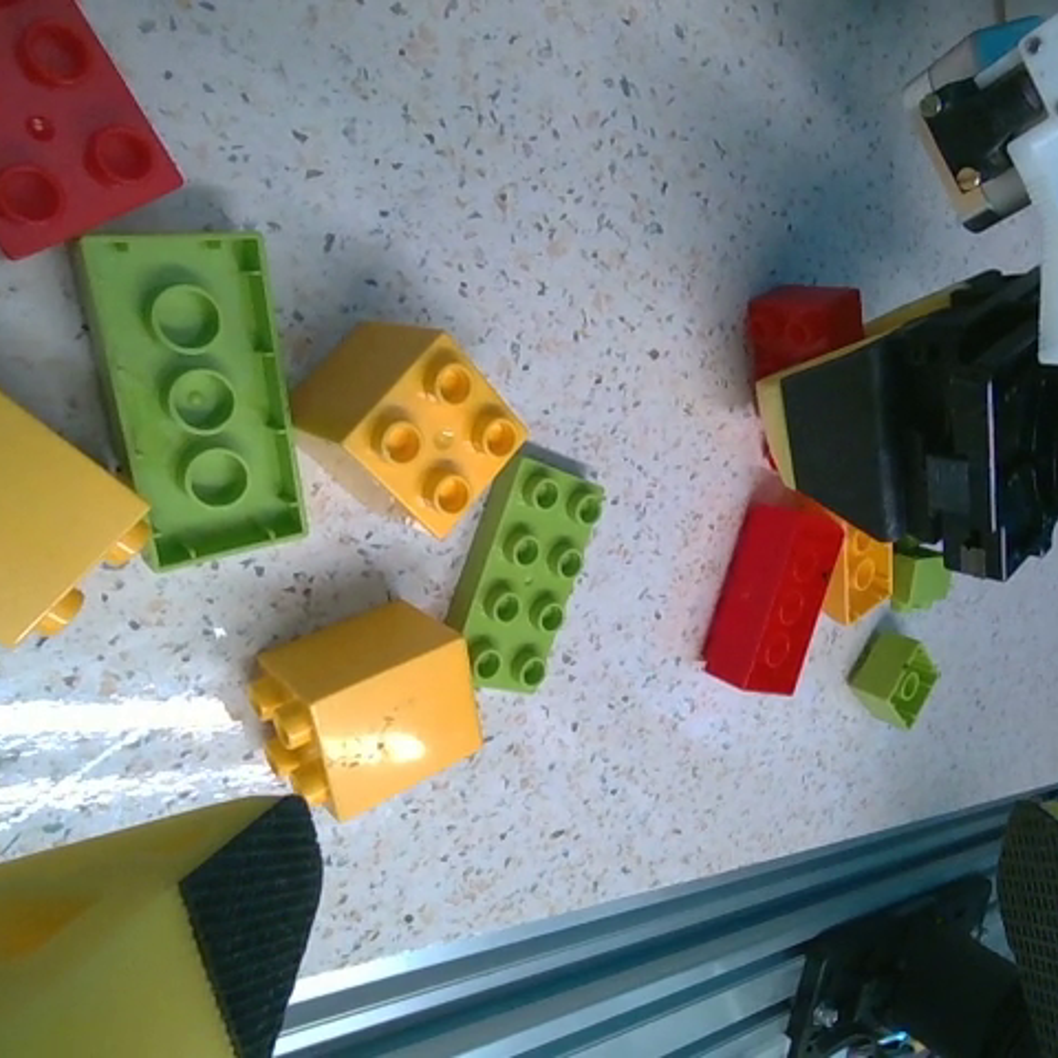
If the gripper traveled in a straight line from the camera to each object, which trip would be longer, the long red brick @ (779, 596) or the orange cube @ (364, 706)? Format: JSON
=> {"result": "the long red brick"}
Which is horizontally closer to the image's right edge, the long red brick @ (779, 596) or the green brick @ (525, 576)? Format: JSON
=> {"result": "the long red brick"}
Relative to the orange cube @ (364, 706), is the camera's pointing error a leftward one? Format: JSON
=> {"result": "no"}
If you traced a finger across the picture starting from its right side, would it hit the long red brick @ (779, 596) after the orange cube @ (364, 706)? Format: JSON
=> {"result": "no"}
